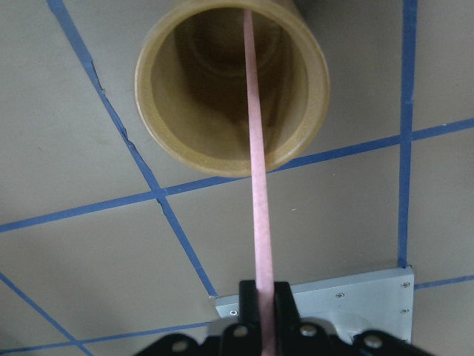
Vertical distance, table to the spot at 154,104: 12.2 cm.
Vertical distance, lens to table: 26.2 cm.
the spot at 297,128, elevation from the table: 12.0 cm.
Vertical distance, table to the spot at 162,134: 12.6 cm.
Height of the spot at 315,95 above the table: 12.3 cm.
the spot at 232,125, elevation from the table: 8.5 cm.
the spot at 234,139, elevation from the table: 10.2 cm.
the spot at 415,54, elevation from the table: 0.0 cm.
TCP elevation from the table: 17.2 cm.
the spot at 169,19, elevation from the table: 12.6 cm.
